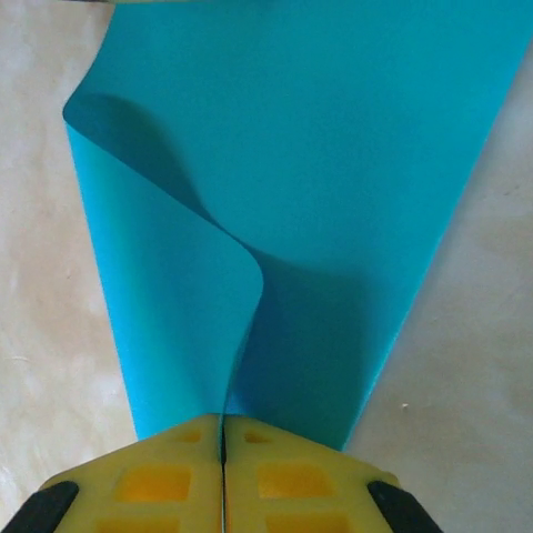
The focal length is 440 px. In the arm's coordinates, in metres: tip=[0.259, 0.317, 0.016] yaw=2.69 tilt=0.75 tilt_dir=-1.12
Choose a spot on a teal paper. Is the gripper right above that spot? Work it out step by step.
Teal paper: pixel (274, 150)
Spot straight below the gripper: (236, 430)
Offset right in the image ≈ 0.010 m
Offset up in the image ≈ 0.059 m
Image right, in the arm's axes = (cos(yaw), sin(yaw)) = (cos(2.69), sin(2.69)) = (-0.900, 0.436)
Image up, in the arm's axes = (-sin(yaw), cos(yaw)) = (-0.436, -0.900)
Move = offset right × image right + offset up × image up = 0.010 × (-0.900, 0.436) + 0.059 × (-0.436, -0.900) = (-0.035, -0.049) m
Target = tip + move = (0.259, 0.317) + (-0.035, -0.049) = (0.224, 0.268) m
Length of the move = √((-0.035)² + (-0.049)²) = 0.060 m
Lined up (within 0.02 m)? 0.060 ≥ 0.02, so no
